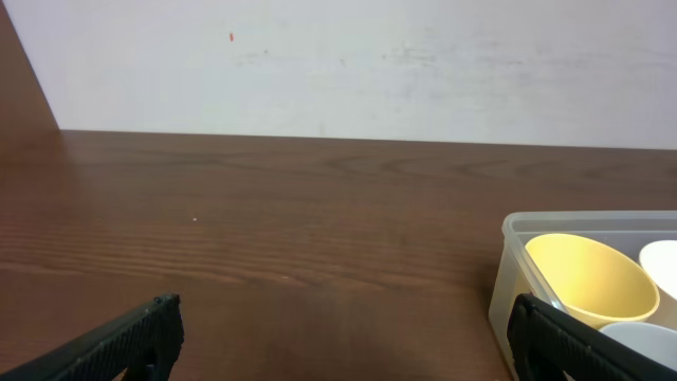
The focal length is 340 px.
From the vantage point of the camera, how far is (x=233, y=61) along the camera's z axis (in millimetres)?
528

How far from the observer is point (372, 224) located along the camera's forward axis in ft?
1.34

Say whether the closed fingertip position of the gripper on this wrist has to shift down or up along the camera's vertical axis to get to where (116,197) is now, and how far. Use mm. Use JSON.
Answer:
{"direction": "up", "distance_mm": 25}

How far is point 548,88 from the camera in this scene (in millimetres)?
539

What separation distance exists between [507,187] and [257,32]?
42.4 cm

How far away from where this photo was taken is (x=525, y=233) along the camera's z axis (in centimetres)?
25.8

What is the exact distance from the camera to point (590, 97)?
0.55 metres

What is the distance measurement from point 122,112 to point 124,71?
3.07 inches

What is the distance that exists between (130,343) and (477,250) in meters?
0.36

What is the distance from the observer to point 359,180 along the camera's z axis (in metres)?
0.49

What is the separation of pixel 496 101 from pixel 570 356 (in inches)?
21.77

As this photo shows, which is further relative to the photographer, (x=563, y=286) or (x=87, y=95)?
(x=87, y=95)

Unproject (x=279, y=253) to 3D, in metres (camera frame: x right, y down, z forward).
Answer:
(-0.065, 0.066, 0.363)

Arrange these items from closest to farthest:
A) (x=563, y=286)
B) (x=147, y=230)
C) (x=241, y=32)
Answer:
(x=563, y=286)
(x=147, y=230)
(x=241, y=32)

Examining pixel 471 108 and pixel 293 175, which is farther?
pixel 471 108

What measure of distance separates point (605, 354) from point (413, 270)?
0.29 m

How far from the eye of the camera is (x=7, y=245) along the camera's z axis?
14.29 inches

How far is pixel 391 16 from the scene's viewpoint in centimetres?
48.5

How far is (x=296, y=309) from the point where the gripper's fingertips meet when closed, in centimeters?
22.2

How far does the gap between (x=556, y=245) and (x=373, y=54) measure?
375 mm

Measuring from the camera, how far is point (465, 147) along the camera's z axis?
593 mm

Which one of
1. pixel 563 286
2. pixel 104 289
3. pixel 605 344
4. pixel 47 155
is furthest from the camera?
pixel 47 155

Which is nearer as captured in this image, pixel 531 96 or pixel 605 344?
pixel 605 344

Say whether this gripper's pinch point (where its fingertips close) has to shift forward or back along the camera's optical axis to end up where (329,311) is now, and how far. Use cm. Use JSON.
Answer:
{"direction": "forward", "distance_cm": 20.5}

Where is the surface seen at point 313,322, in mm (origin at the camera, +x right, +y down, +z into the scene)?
(-24, 111, 291)

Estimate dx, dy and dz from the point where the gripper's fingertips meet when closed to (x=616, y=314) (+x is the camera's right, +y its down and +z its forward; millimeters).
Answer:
(176, 45, 122)

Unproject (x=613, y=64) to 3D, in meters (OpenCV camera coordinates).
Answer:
(0.414, -0.193, 0.518)
